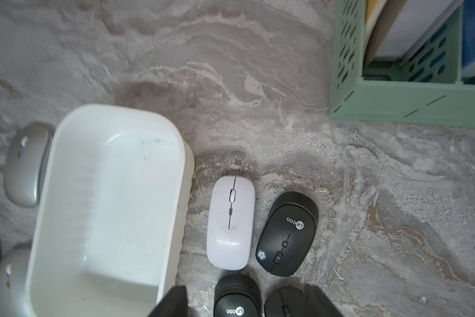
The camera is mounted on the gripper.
Tell me the gap between the fingertips and the white storage box at column 103, row 266. Answer in m.
0.296 m.
Left or right of the gripper: the black mouse at column 289, row 230?
Right, as far as I can tell.
How much more must the gripper move forward for its fingers to be level with the silver mouse at column 29, row 147 (m)?
Approx. 0.234 m.
How far away along the pointing direction is the black mouse at column 289, row 230 from the gripper fingertips (m)?
About 0.134 m, forward only.
left or right of the jaws: the silver mouse at column 29, row 147
Going by the photo, left.
Along the approach vector, what's the offset from the TCP to the white mouse at column 232, row 199 (m)?
Roughly 0.162 m ahead of the tips.
To grab the white mouse at column 232, row 199, do I steer left or right?
The answer is left.
